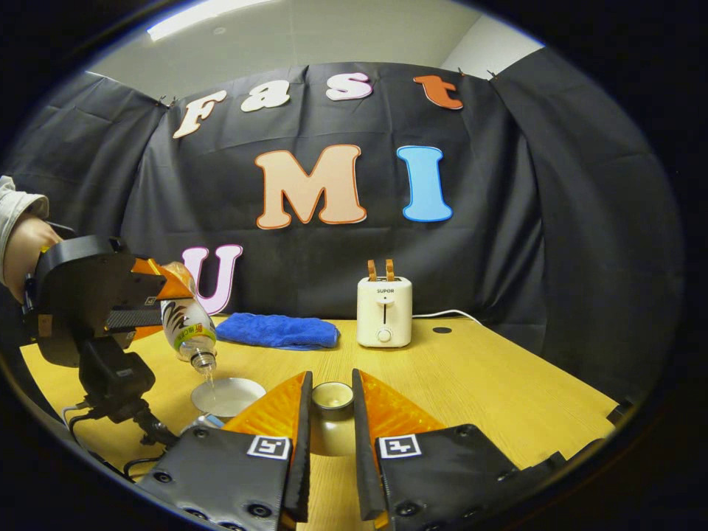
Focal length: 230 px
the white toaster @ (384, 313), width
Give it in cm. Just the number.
12.4
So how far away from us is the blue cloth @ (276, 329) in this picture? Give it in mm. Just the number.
601
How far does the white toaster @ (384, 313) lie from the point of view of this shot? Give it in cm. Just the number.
50.5
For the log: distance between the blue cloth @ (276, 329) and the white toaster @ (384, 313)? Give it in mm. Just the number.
291
